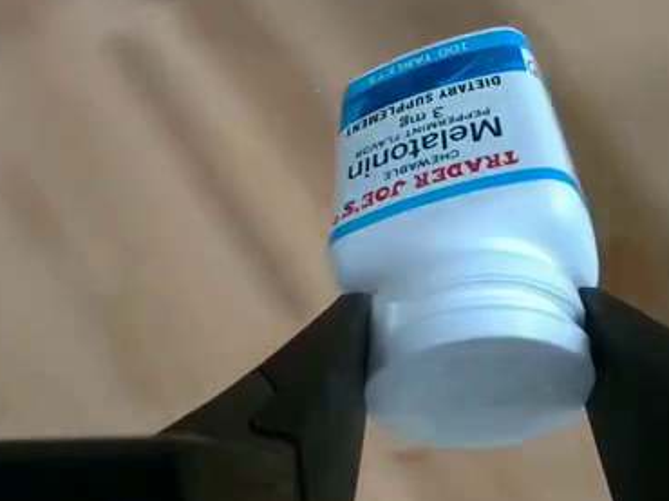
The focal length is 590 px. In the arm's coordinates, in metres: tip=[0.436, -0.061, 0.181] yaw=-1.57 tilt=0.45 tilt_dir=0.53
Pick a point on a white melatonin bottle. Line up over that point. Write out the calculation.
White melatonin bottle: at (451, 187)
Spot straight below the gripper: (476, 313)
Error right in the image: about -0.003 m
Error up in the image: about 0.023 m
Image right, in the arm's axes = (cos(yaw), sin(yaw)) = (cos(-1.57), sin(-1.57)) = (0.001, -1.000)
Image up, in the arm's axes = (-sin(yaw), cos(yaw)) = (1.000, 0.001)
Move = error right * image right + error up * image up = -0.003 * (0.001, -1.000) + 0.023 * (1.000, 0.001) = (0.023, 0.003) m
Target = tip + move = (0.436, -0.061) + (0.023, 0.003) = (0.459, -0.058) m
Distance to move = sqrt(0.023^2 + 0.003^2) = 0.023 m
Already lined up (within 0.02 m)? 0.023 >= 0.02, so no
